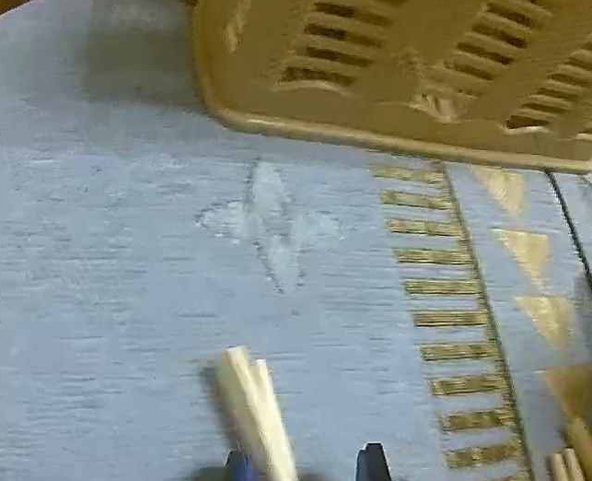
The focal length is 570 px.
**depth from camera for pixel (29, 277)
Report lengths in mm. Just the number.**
132

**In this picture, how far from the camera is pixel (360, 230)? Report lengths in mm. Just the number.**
175

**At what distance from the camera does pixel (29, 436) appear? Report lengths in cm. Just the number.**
11.4

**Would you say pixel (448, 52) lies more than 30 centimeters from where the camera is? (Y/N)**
N

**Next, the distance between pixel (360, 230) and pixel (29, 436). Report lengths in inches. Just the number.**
4.4

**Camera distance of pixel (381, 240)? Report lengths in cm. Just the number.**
17.6

